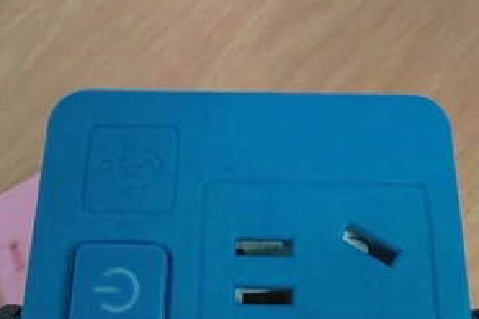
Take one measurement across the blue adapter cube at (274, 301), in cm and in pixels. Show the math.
Real span ≈ 5.8 cm
Endpoints: (25, 301), (468, 301)
Span in the image = 468 − 25 = 443 px
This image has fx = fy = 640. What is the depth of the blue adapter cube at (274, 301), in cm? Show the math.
Depth = focal length × real span / span in the image = 640 × 5.8 / 443 = 8.4 cm
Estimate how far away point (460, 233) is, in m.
0.087
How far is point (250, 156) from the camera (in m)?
0.091
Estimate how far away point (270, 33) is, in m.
0.333
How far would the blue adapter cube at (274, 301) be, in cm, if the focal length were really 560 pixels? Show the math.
Depth = focal length × real span / span in the image = 560 × 5.8 / 443 = 7.3 cm
